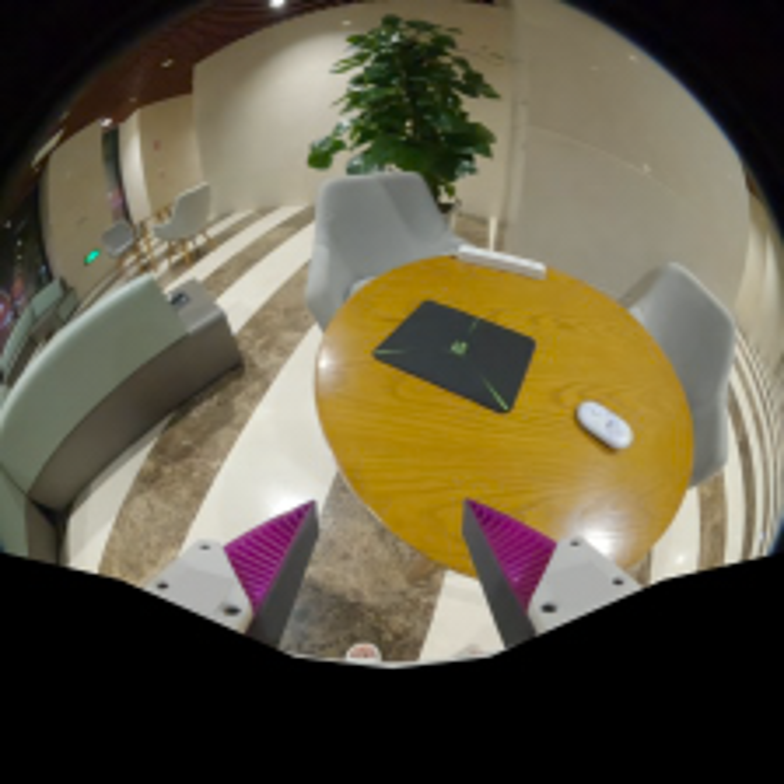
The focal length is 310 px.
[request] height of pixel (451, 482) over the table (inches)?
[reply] 0.0 inches
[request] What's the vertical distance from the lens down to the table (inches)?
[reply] 14.2 inches
